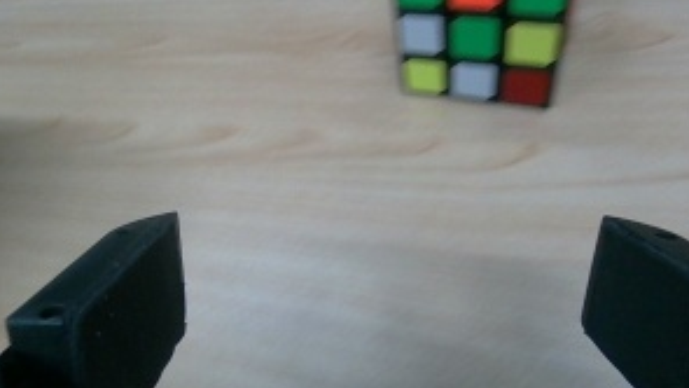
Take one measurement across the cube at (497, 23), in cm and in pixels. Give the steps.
True span ≈ 5.6 cm
Edges: (395, 23), (566, 23)
Span in pixels = 566 - 395 = 171 px
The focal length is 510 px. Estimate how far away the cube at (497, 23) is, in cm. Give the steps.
Distance from the camera = focal length × true span / span in pixels = 510 × 5.6 / 171 = 16.7 cm
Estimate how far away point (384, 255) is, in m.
0.161
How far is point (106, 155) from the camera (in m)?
0.217
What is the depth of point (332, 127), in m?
0.200
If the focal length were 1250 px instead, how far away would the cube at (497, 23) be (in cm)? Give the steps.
Distance from the camera = focal length × true span / span in pixels = 1250 × 5.6 / 171 = 40.9 cm
